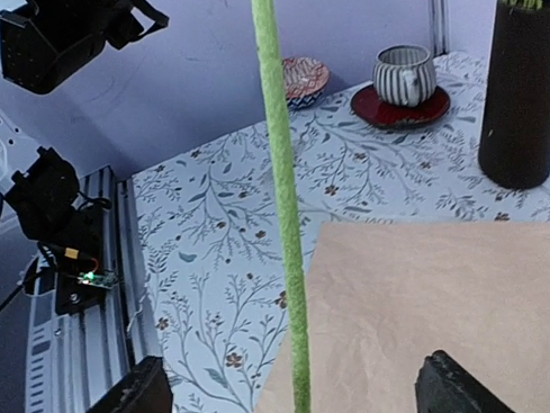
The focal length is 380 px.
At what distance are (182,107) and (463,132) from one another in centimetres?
46.5

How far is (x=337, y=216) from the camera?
1.417 feet

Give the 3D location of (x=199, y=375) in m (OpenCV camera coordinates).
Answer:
(-0.069, 0.153, 0.321)

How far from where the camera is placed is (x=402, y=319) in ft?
1.040

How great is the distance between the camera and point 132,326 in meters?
0.378

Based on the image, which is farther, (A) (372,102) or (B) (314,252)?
(A) (372,102)

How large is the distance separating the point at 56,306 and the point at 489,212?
0.519m

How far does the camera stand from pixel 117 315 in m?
0.392

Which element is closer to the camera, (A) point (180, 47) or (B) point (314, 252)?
(B) point (314, 252)

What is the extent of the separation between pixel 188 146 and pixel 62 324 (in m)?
0.403

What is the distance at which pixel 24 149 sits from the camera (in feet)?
1.205

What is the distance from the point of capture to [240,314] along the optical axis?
363 millimetres

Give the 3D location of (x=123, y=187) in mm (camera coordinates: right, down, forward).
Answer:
(-256, -30, 611)

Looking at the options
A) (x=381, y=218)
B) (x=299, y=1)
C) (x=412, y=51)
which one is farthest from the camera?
(x=299, y=1)

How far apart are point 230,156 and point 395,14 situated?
0.452 meters

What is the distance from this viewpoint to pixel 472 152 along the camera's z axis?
0.458 meters

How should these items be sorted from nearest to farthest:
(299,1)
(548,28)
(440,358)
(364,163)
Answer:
(440,358) < (548,28) < (364,163) < (299,1)

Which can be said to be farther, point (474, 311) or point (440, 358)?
point (474, 311)

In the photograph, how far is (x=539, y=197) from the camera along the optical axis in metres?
0.371

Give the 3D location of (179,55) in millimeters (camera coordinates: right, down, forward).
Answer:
(-162, -250, 593)

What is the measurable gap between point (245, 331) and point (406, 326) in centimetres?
14.6

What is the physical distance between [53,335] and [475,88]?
0.727 m

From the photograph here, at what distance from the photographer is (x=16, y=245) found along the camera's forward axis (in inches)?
20.85
